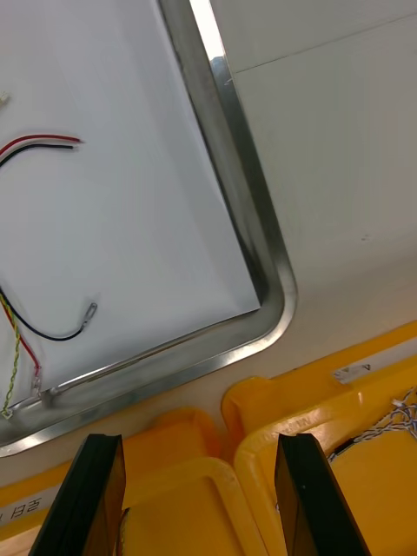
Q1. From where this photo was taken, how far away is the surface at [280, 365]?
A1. 0.284 m

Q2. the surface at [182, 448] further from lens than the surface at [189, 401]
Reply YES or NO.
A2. NO

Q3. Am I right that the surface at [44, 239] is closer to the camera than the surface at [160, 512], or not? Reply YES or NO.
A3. YES

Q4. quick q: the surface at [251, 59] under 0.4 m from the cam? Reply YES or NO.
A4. YES

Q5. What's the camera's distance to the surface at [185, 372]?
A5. 0.239 m

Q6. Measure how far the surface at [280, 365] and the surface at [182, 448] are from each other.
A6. 0.102 m

